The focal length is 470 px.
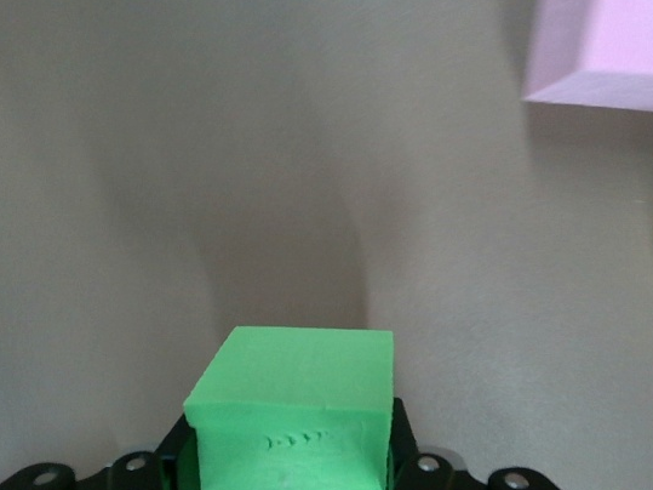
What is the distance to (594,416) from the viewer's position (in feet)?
0.721

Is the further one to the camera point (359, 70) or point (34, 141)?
point (34, 141)

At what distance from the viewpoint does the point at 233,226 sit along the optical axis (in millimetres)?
226

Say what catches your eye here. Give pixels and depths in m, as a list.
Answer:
- green foam cube (292, 431): 0.127 m

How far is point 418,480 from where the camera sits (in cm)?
10.6

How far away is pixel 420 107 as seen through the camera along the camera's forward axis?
207 millimetres

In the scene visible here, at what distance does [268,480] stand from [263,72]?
0.166m

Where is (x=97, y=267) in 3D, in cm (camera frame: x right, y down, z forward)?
(-11.7, 1.1, 23.8)

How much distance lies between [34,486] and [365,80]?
7.24 inches

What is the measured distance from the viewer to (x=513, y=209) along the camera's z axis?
8.24 inches

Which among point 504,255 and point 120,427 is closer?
point 504,255

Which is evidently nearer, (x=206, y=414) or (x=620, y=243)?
(x=206, y=414)

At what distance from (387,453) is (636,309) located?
15.1 cm

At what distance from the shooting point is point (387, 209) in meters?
0.216

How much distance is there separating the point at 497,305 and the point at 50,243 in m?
0.224

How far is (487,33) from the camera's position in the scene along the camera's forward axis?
0.200 metres

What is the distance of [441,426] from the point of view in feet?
0.755

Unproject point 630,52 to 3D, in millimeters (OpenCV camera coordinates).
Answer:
(91, -57, 140)
